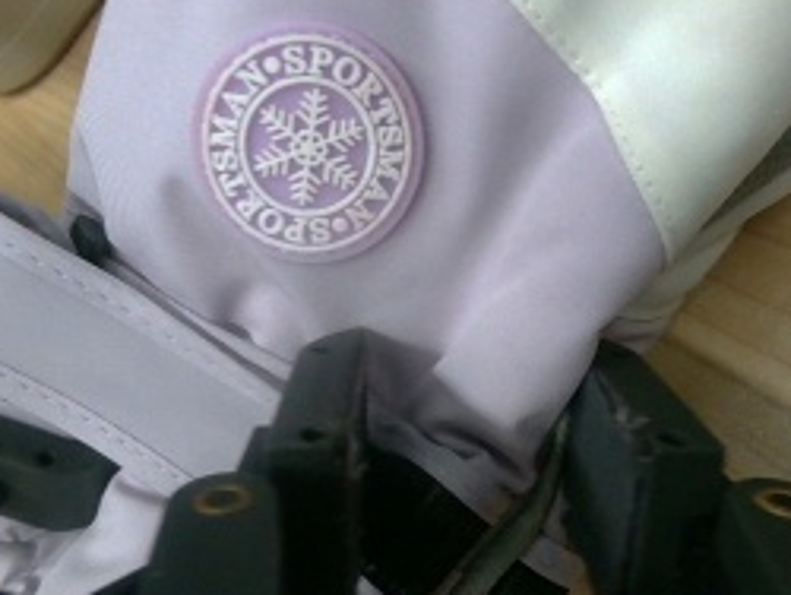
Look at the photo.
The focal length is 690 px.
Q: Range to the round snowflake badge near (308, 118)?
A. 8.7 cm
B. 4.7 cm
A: A.
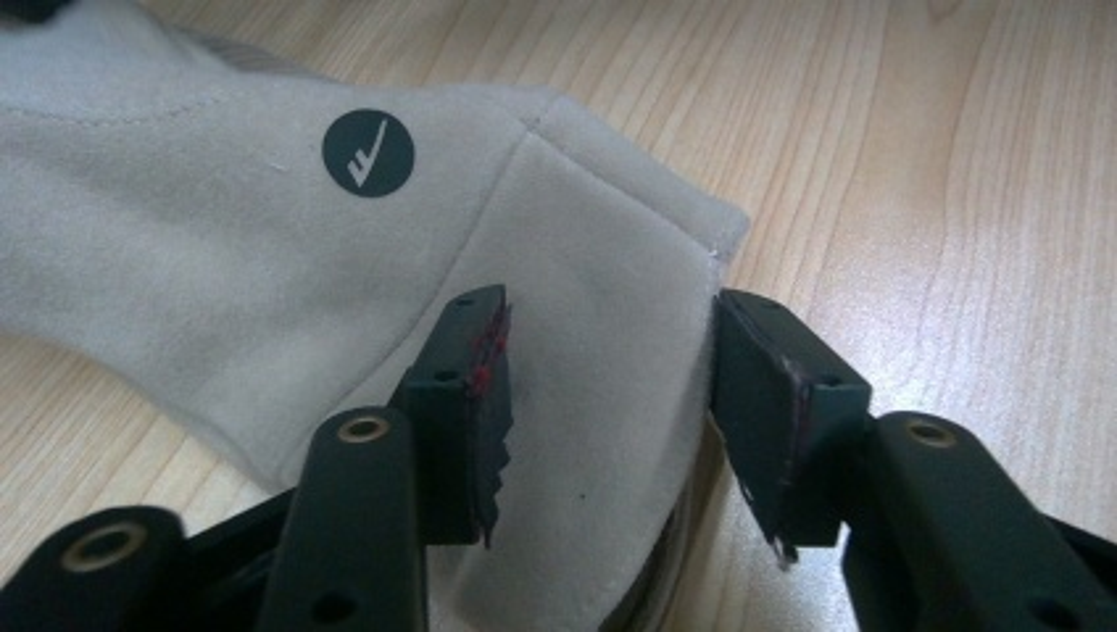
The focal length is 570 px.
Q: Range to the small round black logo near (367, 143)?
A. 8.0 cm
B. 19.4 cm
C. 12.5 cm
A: C.
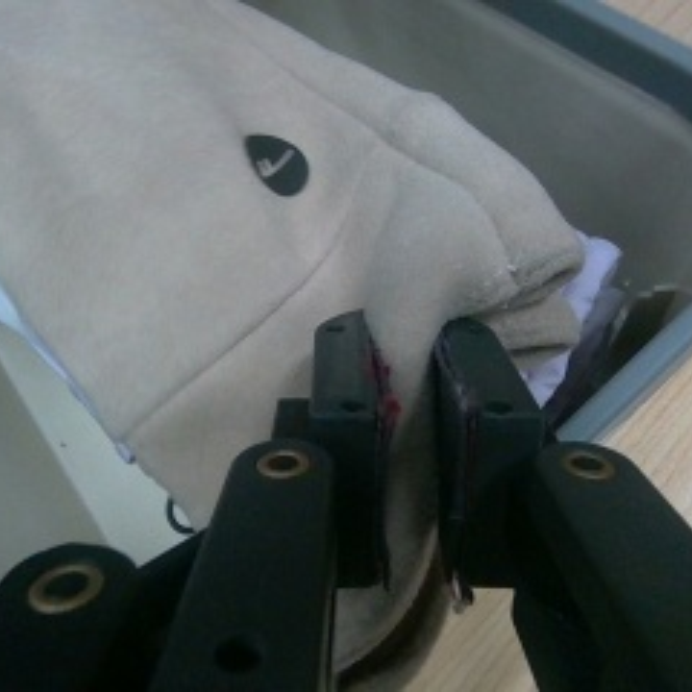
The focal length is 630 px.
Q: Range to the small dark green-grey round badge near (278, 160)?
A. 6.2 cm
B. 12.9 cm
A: B.
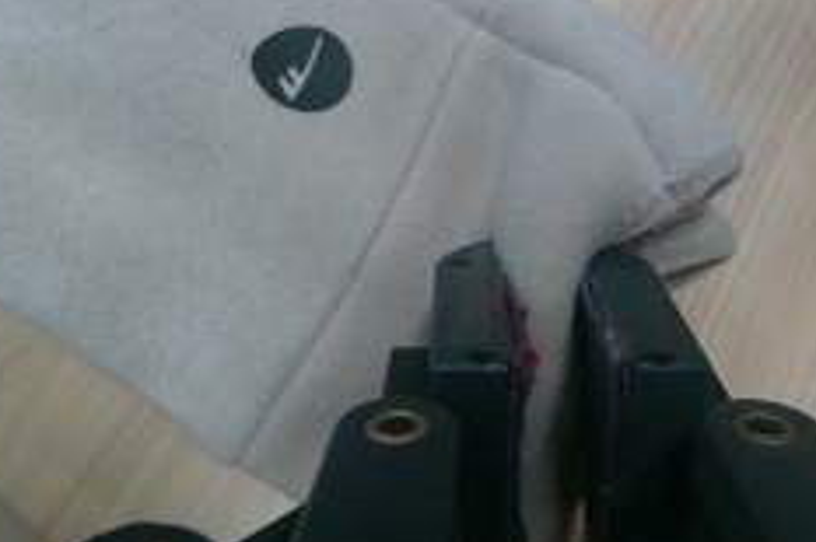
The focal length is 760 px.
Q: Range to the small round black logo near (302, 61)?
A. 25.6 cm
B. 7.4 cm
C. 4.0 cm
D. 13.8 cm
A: D.
